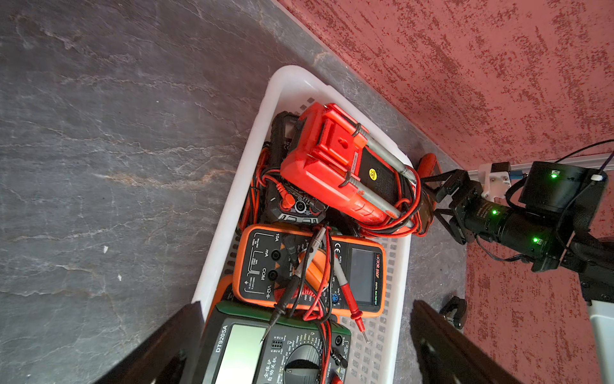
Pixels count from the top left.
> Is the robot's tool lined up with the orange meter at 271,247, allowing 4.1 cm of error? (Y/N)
N
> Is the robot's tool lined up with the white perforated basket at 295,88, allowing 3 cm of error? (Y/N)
N
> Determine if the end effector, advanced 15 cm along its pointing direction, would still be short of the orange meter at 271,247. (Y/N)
N
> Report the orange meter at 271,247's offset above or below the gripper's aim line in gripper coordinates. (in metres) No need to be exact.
The gripper's vertical error to the orange meter at 271,247, expressed in its own frame, is 0.06 m down.
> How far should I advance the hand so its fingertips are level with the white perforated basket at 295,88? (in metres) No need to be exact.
About 0.19 m.
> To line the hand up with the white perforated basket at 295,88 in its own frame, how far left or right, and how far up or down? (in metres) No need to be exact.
Move 0.01 m to the left and 0.07 m up.
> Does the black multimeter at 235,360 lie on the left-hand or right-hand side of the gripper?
That's left.
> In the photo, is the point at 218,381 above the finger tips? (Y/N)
N.
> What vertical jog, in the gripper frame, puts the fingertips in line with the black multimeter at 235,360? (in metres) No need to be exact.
The up/down move of the end effector in its own frame that lines it up with the black multimeter at 235,360 is 0.12 m down.
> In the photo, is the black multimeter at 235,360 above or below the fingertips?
The black multimeter at 235,360 appears below the fingertips in the photo.
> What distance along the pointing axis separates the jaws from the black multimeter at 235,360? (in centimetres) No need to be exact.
Still 4 cm.
